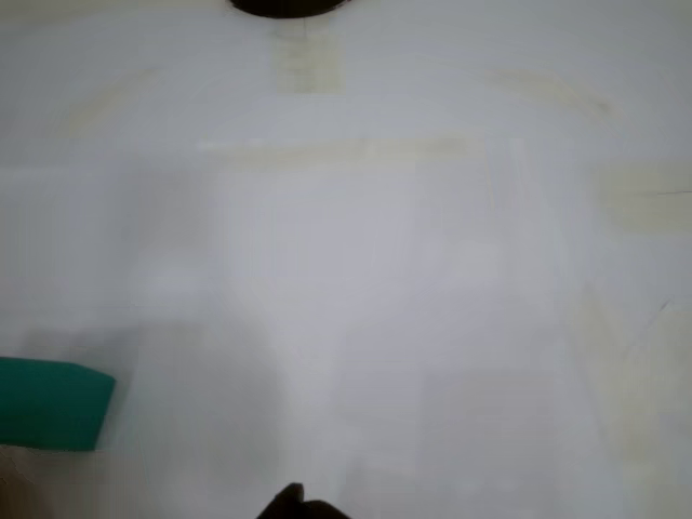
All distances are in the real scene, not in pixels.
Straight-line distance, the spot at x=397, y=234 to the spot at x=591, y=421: 0.112 meters.
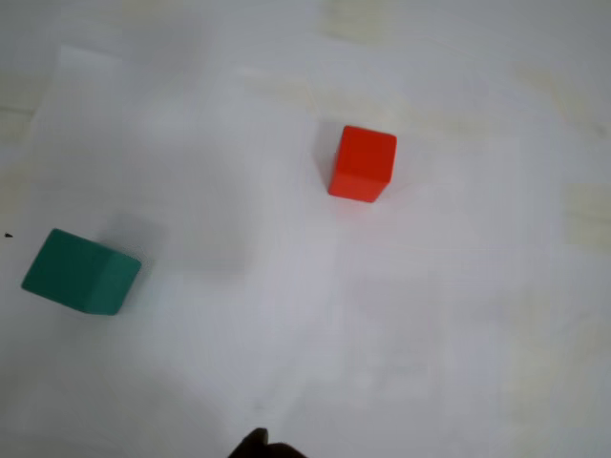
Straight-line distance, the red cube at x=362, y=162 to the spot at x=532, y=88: 0.158 meters.
